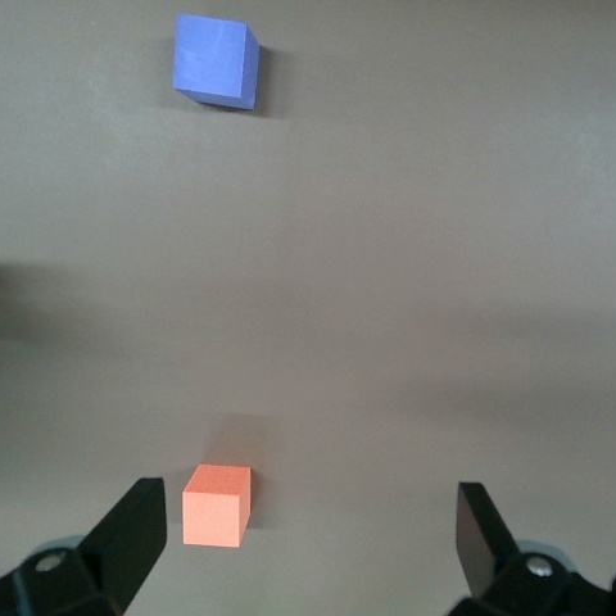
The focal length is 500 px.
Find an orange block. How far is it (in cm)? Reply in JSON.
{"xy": [218, 504], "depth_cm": 52.2}
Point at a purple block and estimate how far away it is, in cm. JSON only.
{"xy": [214, 60], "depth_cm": 42.4}
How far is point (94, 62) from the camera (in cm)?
48.1
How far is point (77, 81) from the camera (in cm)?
48.5
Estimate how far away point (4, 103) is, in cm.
48.9
